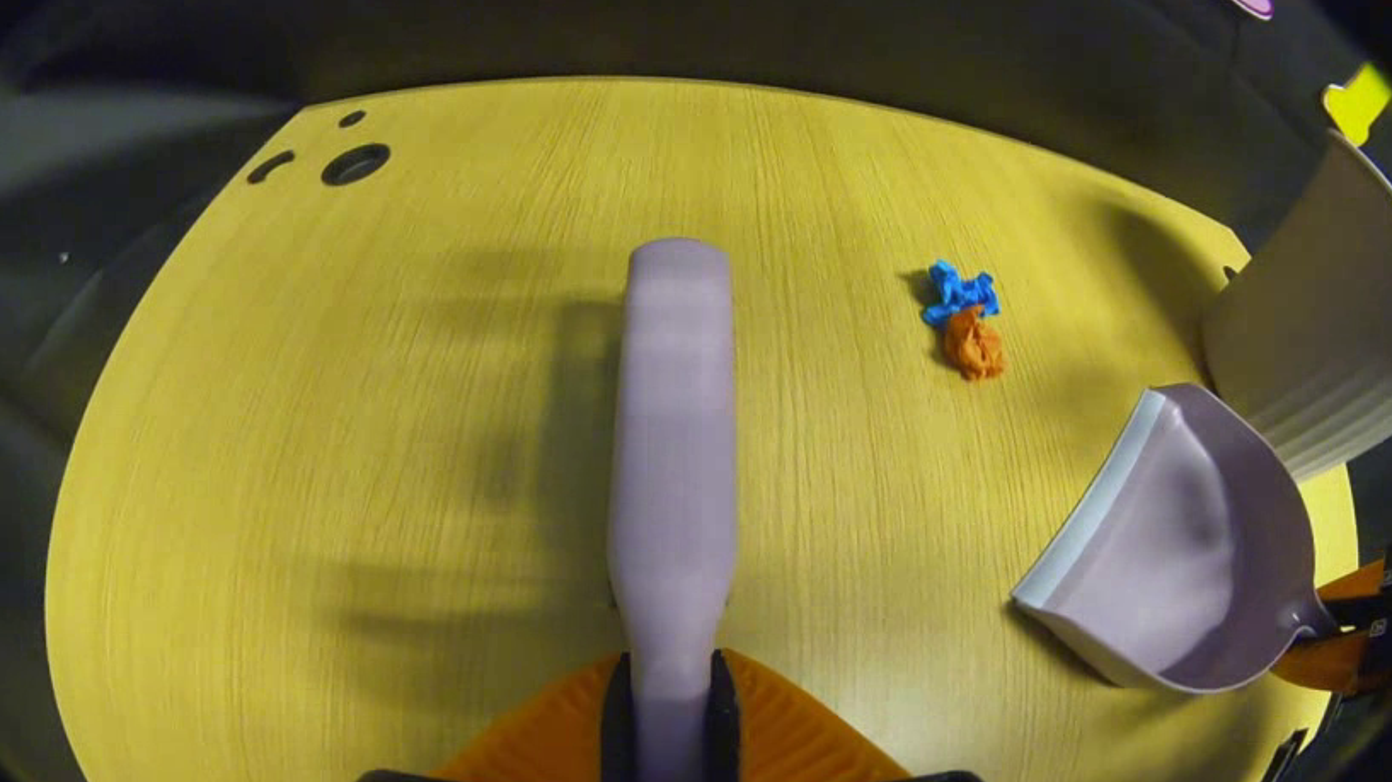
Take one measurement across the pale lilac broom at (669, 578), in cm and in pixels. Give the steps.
Physical size ≈ 2.9 cm
Endpoints: (612, 578), (731, 578)
Size in pixels = 731 − 612 = 119 px
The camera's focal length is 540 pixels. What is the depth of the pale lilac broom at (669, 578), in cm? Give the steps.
Depth = focal length × physical size / size in pixels = 540 × 2.9 / 119 = 13.2 cm
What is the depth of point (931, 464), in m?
0.224
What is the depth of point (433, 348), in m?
0.235
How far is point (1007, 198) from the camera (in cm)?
32.3
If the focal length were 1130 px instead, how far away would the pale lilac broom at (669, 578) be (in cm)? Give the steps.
Depth = focal length × physical size / size in pixels = 1130 × 2.9 / 119 = 27.5 cm
